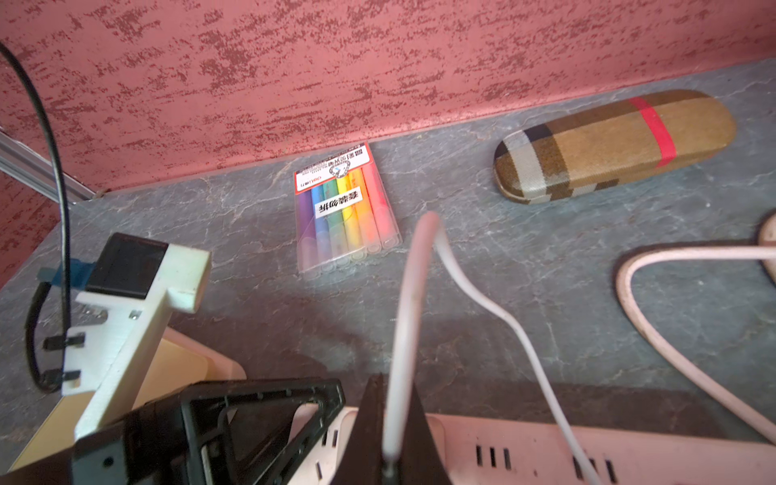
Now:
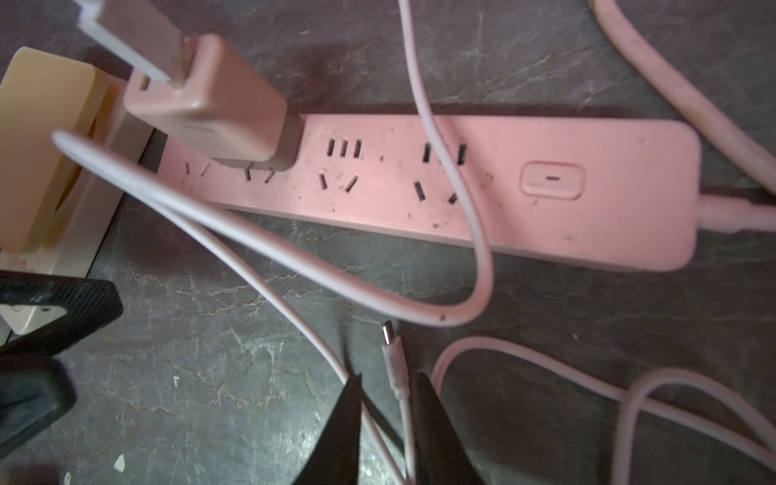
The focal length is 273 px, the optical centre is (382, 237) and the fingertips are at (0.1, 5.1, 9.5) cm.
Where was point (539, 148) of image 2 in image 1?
out of view
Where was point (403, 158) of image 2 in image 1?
[557, 474]
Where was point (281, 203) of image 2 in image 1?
out of view
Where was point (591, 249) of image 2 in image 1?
out of view
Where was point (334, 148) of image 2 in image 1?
[483, 456]
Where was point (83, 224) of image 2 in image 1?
out of view
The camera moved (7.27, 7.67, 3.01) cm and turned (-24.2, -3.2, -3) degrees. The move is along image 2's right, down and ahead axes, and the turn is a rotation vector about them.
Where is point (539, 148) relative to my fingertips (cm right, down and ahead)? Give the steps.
Same point in image 1: out of view, so can't triangulate
Depth ≈ 9.3 cm
Right of the camera ≈ 5.3 cm
Down from the camera ≈ -2.8 cm
Offset = (right, down, depth) - fingertips = (5.3, -2.8, 9.3) - (0.1, 5.1, 9.5) = (5.2, -7.9, -0.2) cm
Between the fingers? no
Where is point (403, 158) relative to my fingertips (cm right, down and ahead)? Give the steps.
Same point in image 1: (557, 474)
Lens distortion: small, but non-square pixels can throw off triangulation
Depth ≈ 10.7 cm
Right of the camera ≈ 0.8 cm
Down from the camera ≈ -2.9 cm
Offset = (right, down, depth) - fingertips = (0.8, -2.9, 10.7) - (0.1, 5.1, 9.5) = (0.7, -8.0, 1.2) cm
Between the fingers? no
